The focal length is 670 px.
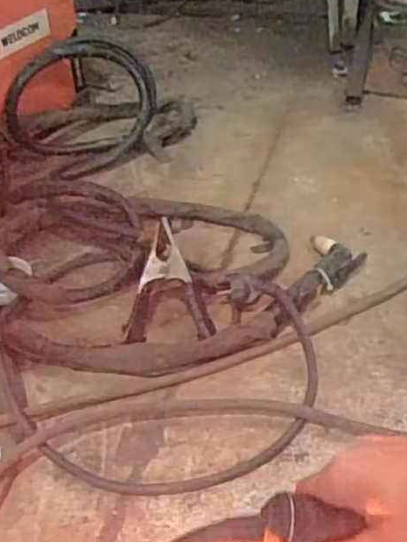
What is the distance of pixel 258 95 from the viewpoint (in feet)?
3.894

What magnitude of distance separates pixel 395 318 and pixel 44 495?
41.7cm

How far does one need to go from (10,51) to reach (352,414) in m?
0.694

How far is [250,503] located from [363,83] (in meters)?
0.827

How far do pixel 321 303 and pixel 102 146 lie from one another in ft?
1.486

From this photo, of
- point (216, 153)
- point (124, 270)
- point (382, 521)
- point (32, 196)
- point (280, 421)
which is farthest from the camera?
point (216, 153)

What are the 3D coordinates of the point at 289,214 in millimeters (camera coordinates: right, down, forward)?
(112, -73, 895)

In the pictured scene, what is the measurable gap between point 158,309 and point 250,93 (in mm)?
583

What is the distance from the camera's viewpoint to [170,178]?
98.1 centimetres

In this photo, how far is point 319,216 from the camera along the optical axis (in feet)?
2.924

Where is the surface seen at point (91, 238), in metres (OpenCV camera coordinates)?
(-0.146, -0.040, 0.855)

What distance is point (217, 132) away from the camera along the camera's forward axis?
108.8 centimetres

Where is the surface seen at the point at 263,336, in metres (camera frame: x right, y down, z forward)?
(0.062, 0.070, 0.704)

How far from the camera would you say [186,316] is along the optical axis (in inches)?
29.40

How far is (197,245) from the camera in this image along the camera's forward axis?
870 mm

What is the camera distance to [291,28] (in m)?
1.333

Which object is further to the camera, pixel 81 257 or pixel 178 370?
pixel 81 257

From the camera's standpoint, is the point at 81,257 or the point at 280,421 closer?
the point at 280,421

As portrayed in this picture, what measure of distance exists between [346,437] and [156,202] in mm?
416

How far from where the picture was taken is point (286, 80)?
1.209m

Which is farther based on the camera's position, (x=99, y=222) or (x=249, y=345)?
(x=99, y=222)

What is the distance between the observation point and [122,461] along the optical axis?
60.6 cm

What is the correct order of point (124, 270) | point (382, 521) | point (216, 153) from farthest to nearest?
point (216, 153) → point (124, 270) → point (382, 521)
